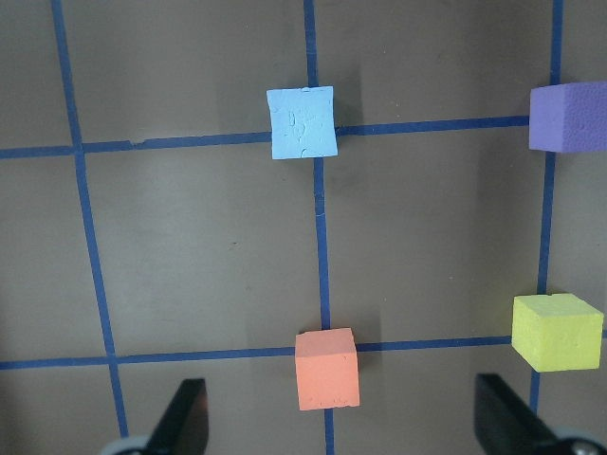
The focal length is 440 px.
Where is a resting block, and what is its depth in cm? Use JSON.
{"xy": [557, 329], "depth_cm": 42.4}
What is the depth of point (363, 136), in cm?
44.7
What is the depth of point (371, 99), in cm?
43.9
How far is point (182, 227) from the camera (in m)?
0.468
